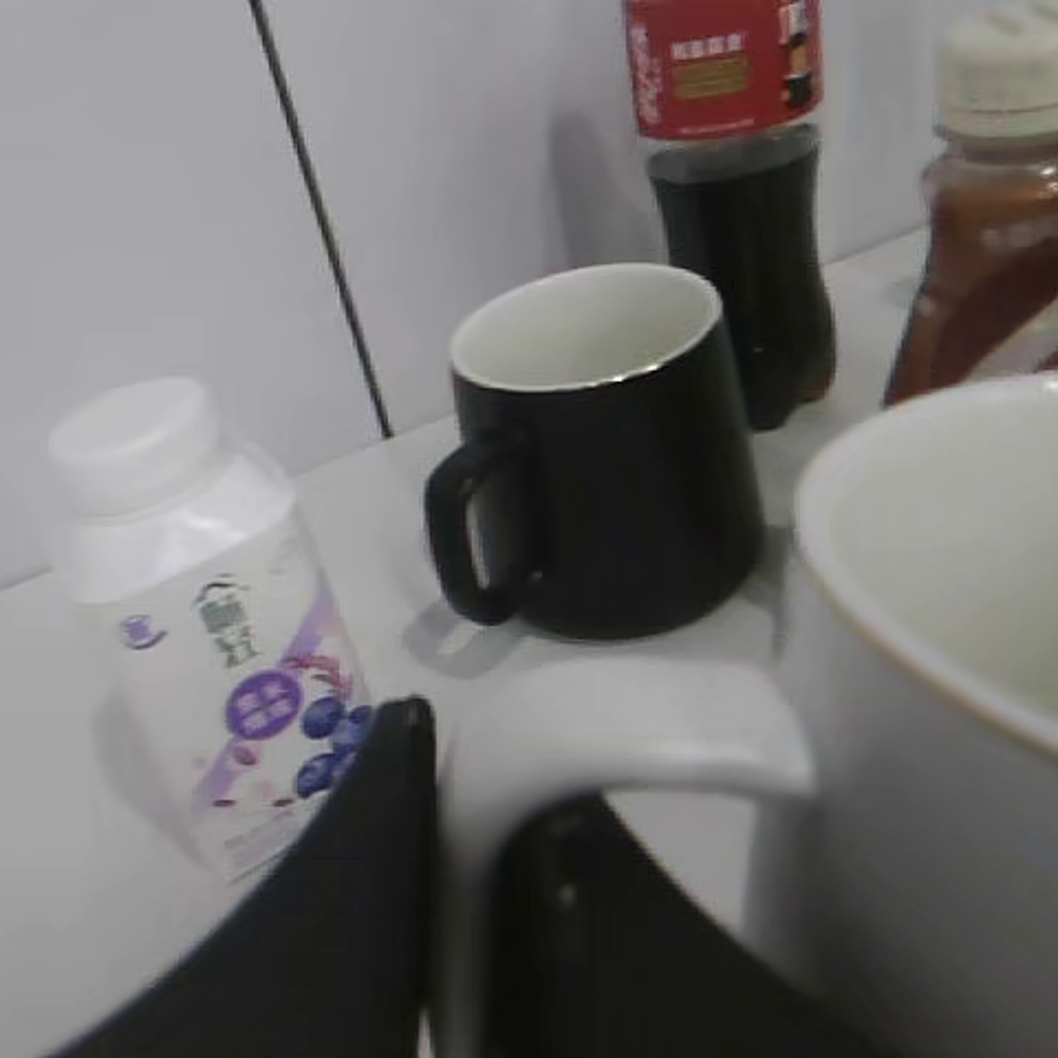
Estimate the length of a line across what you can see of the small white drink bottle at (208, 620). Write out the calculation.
Real span ≈ 5.2 cm
Edges: (114, 670), (317, 564)
Span in the image = √((317 - 114)² + (670 - 564)²) = 229 px
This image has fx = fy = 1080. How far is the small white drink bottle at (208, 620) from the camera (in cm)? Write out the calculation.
Distance = focal length × real span / span in the image = 1080 × 5.2 / 229 = 24.5 cm
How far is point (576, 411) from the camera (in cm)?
28.7
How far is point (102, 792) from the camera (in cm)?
32.2
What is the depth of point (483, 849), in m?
0.090
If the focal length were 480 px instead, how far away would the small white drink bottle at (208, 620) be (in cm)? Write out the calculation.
Distance = focal length × real span / span in the image = 480 × 5.2 / 229 = 10.9 cm
